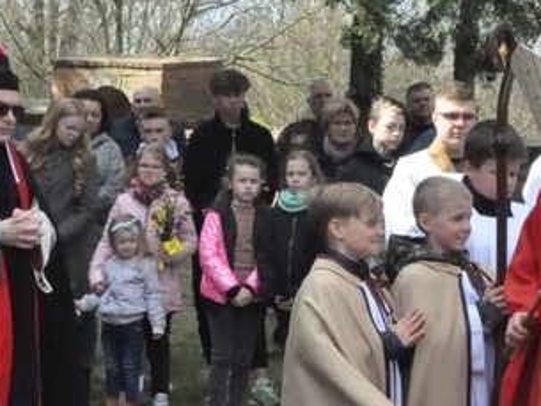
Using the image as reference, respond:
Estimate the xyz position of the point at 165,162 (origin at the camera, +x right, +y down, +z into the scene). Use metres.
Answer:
(-0.60, -0.23, 10.17)

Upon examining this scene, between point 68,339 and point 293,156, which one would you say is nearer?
point 68,339

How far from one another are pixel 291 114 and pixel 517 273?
72.5 ft

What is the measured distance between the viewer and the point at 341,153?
35.0 ft

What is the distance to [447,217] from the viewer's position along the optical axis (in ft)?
19.1

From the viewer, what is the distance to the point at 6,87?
6.83m

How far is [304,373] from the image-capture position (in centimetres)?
551

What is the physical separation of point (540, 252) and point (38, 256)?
2193mm

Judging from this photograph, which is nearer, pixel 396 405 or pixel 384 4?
pixel 396 405

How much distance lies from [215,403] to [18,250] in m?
3.03

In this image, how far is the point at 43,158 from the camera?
9855mm

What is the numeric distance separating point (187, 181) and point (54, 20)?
1818cm

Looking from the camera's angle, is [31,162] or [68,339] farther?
[31,162]

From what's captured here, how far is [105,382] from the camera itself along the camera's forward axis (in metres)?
10.7

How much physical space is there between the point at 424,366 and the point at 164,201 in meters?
4.57

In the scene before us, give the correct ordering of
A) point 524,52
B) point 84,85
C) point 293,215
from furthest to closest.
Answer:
point 84,85, point 293,215, point 524,52

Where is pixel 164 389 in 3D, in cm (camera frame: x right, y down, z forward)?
(-61, 107, 1015)

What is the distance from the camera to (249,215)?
9.86 meters

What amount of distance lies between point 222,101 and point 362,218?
219 inches

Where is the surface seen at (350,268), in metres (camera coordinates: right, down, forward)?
(0.26, 0.21, 5.66)

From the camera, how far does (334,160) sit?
35.4ft

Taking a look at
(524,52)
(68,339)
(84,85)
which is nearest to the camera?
(524,52)

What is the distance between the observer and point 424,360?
571 centimetres
